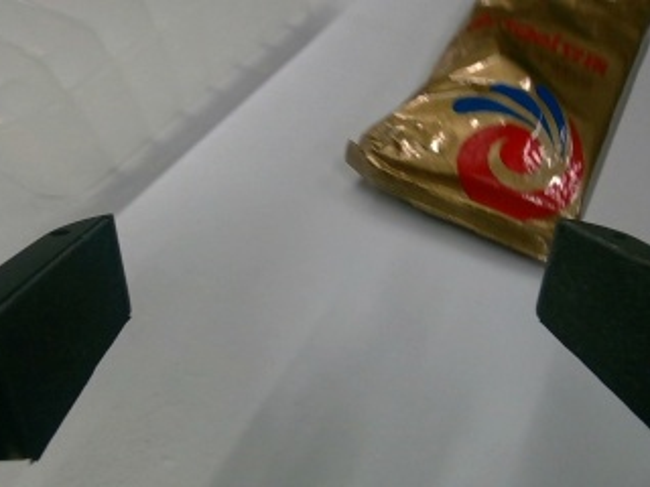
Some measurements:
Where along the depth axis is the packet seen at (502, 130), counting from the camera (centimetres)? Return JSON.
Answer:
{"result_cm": 17.6}
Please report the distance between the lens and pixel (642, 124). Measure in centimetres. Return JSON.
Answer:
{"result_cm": 21.4}
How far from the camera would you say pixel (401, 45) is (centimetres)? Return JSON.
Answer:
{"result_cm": 26.1}
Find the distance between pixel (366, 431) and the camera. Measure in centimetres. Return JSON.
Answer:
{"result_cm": 14.2}
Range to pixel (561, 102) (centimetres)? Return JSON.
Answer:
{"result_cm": 18.2}
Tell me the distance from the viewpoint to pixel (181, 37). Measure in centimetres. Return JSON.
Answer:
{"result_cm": 21.1}
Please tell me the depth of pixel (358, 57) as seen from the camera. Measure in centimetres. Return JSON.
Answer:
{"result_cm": 25.7}
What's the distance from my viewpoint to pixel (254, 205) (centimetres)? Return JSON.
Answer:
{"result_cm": 19.8}
